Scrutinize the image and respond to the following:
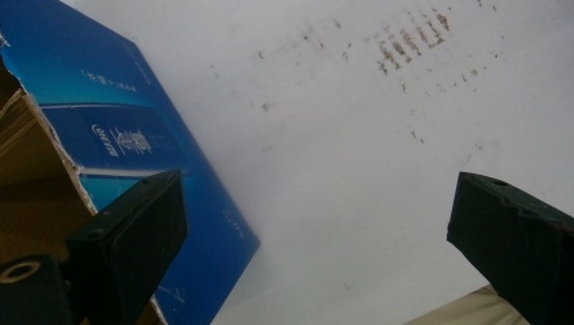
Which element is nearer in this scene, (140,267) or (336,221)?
(140,267)

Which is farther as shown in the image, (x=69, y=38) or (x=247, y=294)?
(x=247, y=294)

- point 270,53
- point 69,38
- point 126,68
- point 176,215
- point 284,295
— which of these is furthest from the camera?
point 284,295

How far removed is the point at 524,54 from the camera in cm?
26.3

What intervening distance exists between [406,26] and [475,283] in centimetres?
25.7

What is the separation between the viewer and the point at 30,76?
0.148 m

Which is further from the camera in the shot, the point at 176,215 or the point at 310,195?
the point at 310,195

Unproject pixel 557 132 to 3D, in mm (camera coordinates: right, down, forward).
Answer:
(245, -28, 265)

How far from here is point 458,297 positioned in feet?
0.947

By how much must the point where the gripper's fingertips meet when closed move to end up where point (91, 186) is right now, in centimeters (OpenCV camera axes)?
(-10.7, 0.4, 3.1)

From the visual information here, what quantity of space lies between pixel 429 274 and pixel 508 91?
18.8 cm

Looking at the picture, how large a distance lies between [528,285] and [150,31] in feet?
1.138

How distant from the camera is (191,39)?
0.297 m

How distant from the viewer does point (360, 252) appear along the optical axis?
0.296 m

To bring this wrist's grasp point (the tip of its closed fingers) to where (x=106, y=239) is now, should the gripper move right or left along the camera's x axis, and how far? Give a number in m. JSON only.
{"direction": "left", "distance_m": 0.046}

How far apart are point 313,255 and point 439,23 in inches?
9.95

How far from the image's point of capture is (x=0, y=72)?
8.91 inches

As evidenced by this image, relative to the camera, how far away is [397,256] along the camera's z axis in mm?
292

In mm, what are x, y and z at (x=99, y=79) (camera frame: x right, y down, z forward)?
(-131, -58, 203)

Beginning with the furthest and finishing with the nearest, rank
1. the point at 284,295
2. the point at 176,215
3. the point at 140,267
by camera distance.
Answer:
the point at 284,295
the point at 176,215
the point at 140,267

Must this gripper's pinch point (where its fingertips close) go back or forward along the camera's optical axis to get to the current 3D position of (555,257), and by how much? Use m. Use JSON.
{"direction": "back", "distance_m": 0.053}

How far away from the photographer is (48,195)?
227mm

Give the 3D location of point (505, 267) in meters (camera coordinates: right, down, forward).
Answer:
(0.053, 0.026, 0.071)

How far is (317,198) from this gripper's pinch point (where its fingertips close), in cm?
18.7

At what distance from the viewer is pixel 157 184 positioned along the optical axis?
8.5cm

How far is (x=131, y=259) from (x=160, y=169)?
15.6 cm

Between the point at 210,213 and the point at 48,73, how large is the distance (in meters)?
0.142
